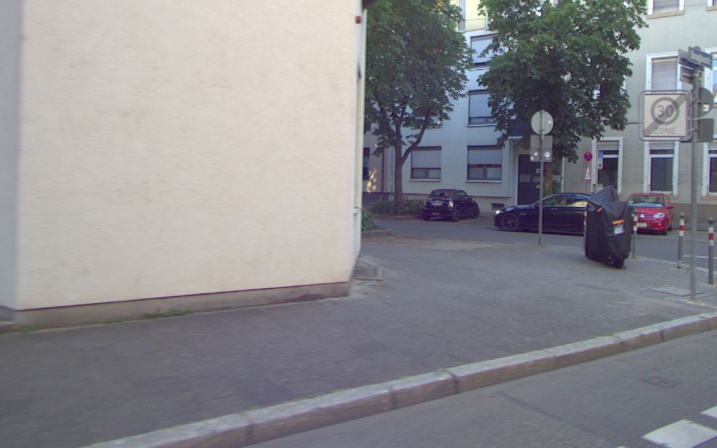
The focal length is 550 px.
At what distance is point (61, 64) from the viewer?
5084 millimetres

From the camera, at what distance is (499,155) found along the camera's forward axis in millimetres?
28938

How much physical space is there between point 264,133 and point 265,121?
5.4 inches

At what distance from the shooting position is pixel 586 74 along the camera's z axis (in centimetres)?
1948

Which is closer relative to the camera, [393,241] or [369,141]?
[393,241]

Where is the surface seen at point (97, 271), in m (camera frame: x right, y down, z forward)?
(-2.47, 0.43, 5.39)

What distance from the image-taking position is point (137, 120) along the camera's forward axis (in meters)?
5.47

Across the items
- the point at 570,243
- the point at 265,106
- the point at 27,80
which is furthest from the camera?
the point at 570,243

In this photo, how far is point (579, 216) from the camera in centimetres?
1303

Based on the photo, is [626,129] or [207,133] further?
[626,129]

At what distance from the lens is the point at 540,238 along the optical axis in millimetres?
15860

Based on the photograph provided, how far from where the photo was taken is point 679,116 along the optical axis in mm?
7200

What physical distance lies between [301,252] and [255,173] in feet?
3.41

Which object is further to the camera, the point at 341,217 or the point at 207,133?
the point at 341,217

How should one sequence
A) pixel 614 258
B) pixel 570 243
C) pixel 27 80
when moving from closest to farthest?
pixel 27 80 → pixel 614 258 → pixel 570 243

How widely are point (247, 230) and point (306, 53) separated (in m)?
2.09

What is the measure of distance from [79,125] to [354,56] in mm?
4076

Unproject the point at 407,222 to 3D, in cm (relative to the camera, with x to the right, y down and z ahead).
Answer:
(189, -6, 2086)

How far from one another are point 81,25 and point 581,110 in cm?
2107

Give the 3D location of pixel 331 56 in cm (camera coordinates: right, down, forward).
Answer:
(-32, -197, 656)

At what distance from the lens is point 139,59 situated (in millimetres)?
5433

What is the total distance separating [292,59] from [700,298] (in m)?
6.24

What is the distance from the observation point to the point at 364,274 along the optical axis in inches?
318
